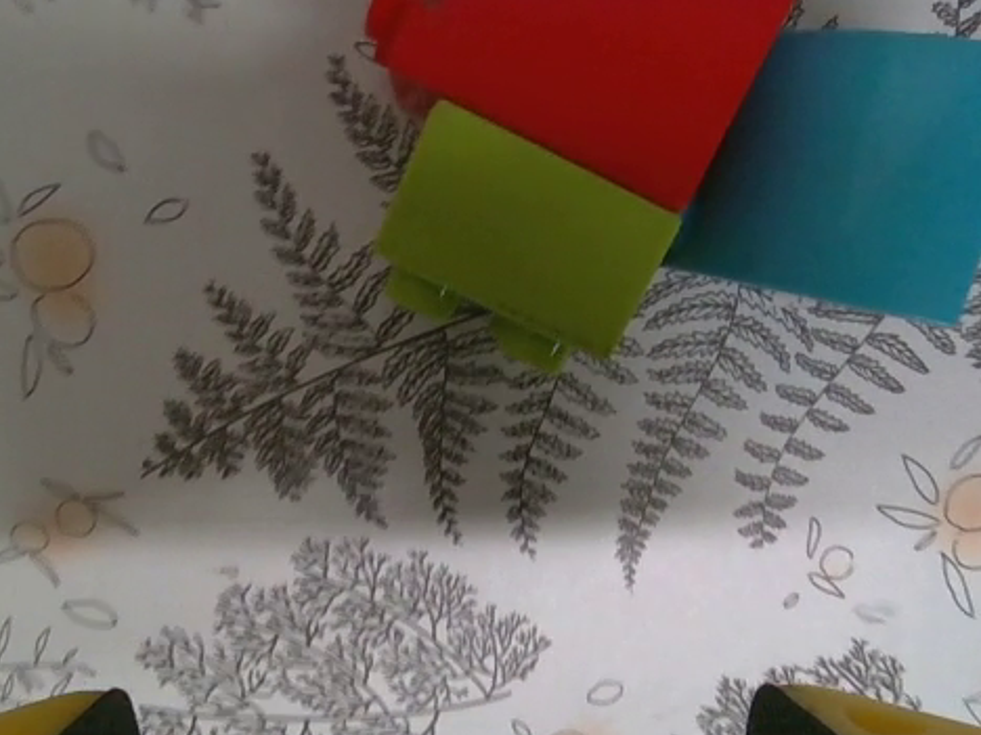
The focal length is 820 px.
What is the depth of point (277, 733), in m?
0.147
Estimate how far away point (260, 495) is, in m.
0.136
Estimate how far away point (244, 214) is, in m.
0.125
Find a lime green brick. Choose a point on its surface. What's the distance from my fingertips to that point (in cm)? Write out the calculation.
Where the fingertips would meet: pixel (442, 727), depth ~ 9.4 cm
Lime green brick: pixel (495, 223), depth ~ 9.5 cm
Ahead = object depth - fingertip depth = 9.5 - 9.4 = 0.1 cm
Right of the fingertips ~ 0.6 cm
Down from the fingertips ~ -5.8 cm
Straight-line distance = sqrt(ahead**2 + right**2 + down**2) = sqrt(0.1**2 + 0.6**2 + (-5.8)**2) = 5.8 cm
